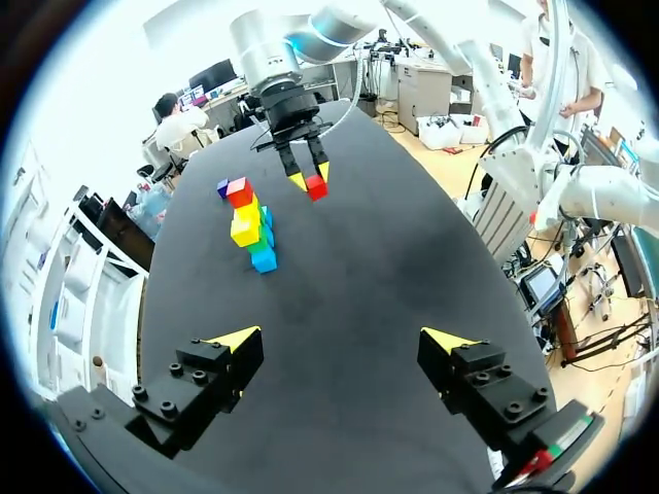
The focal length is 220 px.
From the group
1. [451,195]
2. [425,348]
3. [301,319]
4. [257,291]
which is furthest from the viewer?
[451,195]

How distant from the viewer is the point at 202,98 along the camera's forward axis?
1.718m

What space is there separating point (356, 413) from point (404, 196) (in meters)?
0.360

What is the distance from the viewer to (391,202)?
0.379 meters

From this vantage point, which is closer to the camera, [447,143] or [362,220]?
[362,220]

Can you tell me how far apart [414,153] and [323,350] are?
188.6 cm

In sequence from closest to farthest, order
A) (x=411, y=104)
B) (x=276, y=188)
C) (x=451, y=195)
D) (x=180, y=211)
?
(x=276, y=188), (x=180, y=211), (x=451, y=195), (x=411, y=104)

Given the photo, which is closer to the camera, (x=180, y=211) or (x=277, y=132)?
(x=277, y=132)

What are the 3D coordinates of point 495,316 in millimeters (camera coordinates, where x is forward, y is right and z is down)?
(239, 221, 91)

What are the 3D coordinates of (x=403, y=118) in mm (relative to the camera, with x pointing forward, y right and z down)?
(1895, 668, -1401)

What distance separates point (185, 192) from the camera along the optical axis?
52.6cm

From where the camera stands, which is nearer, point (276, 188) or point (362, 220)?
point (362, 220)

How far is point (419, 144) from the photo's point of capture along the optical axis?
5.861ft

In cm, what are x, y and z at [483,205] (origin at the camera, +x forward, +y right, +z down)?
(59.2, 47.6, -15.6)

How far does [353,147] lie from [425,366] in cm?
51.4

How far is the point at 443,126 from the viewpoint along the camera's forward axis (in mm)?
1568

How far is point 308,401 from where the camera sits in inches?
8.75

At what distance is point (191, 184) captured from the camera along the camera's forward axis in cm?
54.7

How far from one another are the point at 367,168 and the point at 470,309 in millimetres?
344

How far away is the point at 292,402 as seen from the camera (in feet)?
0.732

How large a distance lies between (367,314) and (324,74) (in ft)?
10.013

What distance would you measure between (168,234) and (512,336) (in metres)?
0.743

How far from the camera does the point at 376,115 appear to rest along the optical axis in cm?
220.2
